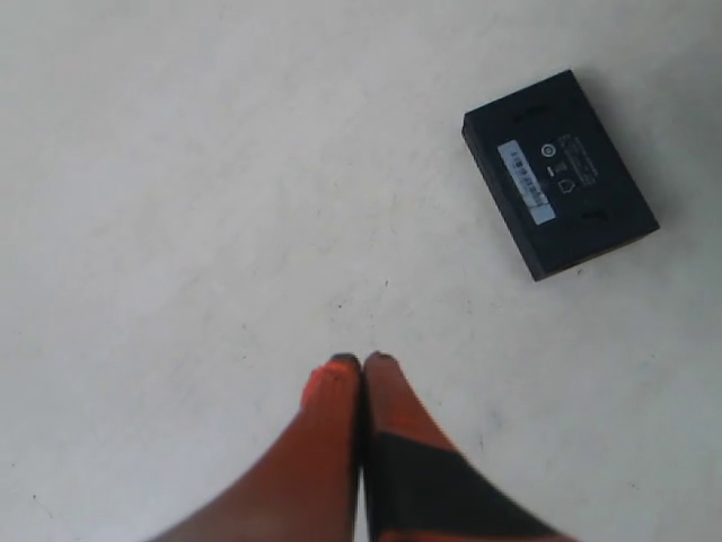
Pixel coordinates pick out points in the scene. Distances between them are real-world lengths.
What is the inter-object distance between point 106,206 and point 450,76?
0.614 ft

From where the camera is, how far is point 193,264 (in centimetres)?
27.4

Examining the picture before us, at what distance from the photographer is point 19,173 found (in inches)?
11.65

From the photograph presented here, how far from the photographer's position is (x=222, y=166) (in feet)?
0.933

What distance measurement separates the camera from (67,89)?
304 mm

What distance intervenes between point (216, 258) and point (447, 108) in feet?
0.448

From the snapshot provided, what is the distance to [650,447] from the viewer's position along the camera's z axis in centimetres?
23.4

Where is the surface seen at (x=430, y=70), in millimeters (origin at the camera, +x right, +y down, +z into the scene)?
(36, -89, 283)

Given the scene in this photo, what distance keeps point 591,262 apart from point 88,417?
0.244m

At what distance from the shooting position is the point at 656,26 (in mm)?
275

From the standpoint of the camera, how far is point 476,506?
6.7cm

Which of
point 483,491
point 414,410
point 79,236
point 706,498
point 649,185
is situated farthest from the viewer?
point 79,236

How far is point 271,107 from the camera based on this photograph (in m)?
0.289

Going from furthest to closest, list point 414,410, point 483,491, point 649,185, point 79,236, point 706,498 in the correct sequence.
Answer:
point 79,236
point 649,185
point 706,498
point 414,410
point 483,491

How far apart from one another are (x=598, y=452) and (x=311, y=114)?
20.5 centimetres

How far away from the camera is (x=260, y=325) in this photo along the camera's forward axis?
26.4 cm

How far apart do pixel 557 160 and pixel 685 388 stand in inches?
4.35

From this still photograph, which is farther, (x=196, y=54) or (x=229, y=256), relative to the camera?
(x=196, y=54)

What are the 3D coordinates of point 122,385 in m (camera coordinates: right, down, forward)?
(-0.113, 0.066, 0.265)

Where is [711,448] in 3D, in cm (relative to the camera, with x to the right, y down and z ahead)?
(14.5, 8.4, 23.2)

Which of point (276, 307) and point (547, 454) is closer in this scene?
point (547, 454)

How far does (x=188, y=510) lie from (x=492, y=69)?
0.252 meters

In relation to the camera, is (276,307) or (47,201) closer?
(276,307)
